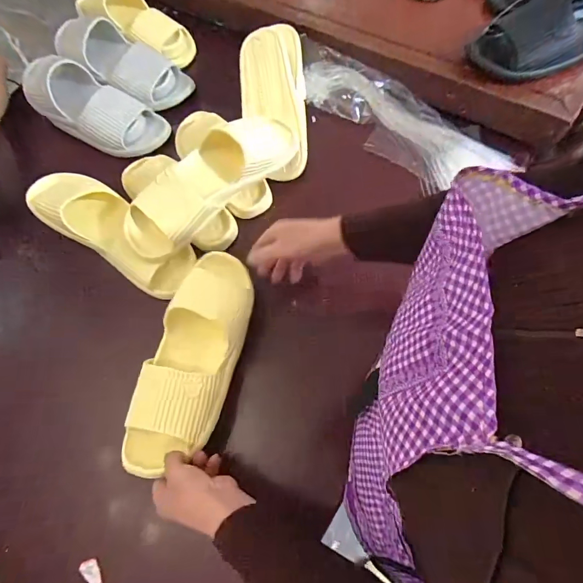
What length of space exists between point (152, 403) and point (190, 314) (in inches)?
4.57

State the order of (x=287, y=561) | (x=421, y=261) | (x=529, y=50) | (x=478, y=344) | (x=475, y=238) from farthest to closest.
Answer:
(x=529, y=50), (x=287, y=561), (x=421, y=261), (x=475, y=238), (x=478, y=344)

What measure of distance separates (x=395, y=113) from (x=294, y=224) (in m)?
0.350

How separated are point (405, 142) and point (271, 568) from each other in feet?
2.247

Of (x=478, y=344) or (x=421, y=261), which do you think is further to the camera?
(x=421, y=261)

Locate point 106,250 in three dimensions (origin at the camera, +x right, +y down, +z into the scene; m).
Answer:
(-0.285, -0.064, 0.588)

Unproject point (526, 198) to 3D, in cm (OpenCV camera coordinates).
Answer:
(14.7, -5.8, 23.8)

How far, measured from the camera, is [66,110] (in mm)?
708

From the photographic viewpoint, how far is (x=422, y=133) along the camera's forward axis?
0.677 m

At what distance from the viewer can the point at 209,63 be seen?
834 mm

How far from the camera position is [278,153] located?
60.6 cm

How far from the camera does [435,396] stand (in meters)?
0.212

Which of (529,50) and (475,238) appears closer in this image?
(475,238)

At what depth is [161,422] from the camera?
1.483 ft

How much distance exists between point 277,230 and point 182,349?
7.89 inches

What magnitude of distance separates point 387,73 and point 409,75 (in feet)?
0.121

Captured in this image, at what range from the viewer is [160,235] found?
57.0 cm

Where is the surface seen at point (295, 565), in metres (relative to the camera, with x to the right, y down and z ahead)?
(0.005, 0.344, 0.478)

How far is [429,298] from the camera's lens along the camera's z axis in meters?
0.263

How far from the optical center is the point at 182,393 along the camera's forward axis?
46.6 centimetres

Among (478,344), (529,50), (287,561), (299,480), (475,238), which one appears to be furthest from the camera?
(529,50)

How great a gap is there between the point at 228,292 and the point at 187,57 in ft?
1.972
